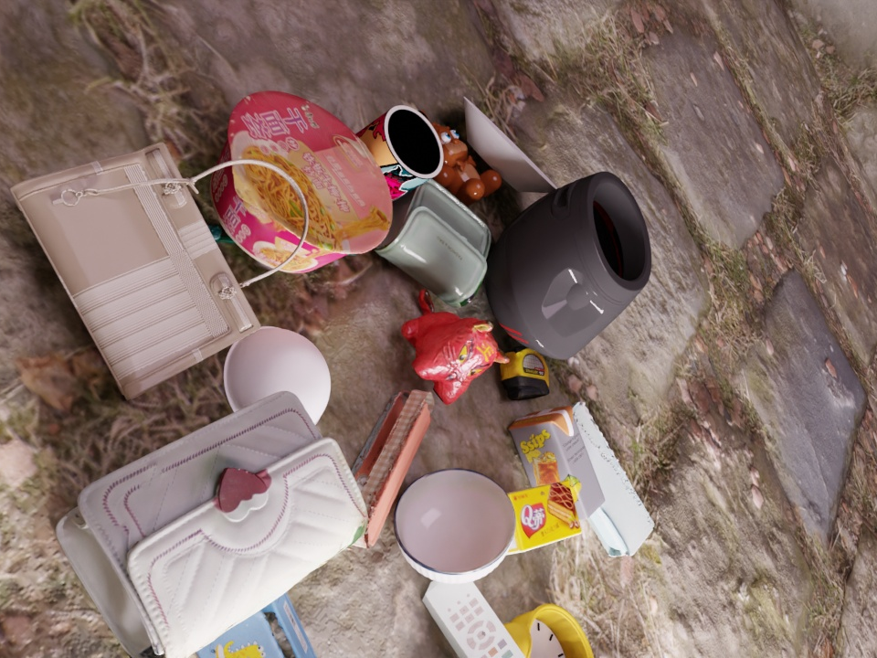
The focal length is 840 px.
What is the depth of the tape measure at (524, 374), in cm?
101.0
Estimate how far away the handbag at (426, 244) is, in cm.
94.4
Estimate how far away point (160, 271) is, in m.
0.640
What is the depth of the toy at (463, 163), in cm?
101.3
